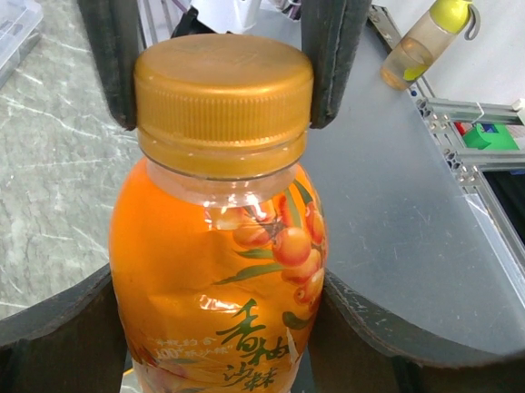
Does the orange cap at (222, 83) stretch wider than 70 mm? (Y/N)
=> N.
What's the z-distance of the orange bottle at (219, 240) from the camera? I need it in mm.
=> Roughly 88 mm.
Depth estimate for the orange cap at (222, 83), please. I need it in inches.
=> Roughly 2.9 in.
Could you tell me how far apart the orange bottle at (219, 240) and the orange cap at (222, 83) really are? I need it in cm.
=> Roughly 3.3 cm.
